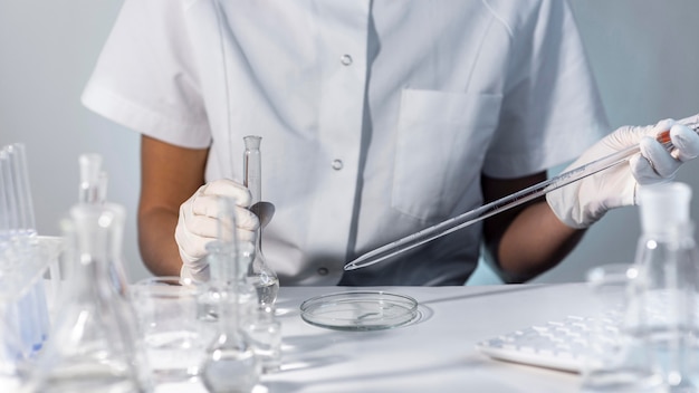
- the white latex glove located at x=208, y=224 camera distance: 124 centimetres.
- greater camera distance (the petri dish located at x=360, y=310, the point at x=277, y=183): The point at x=277, y=183.
- Euclidean distance the petri dish located at x=360, y=310 to the white latex glove located at x=208, y=224: 15 centimetres.
- the point at x=314, y=65 range from camera: 148 centimetres.
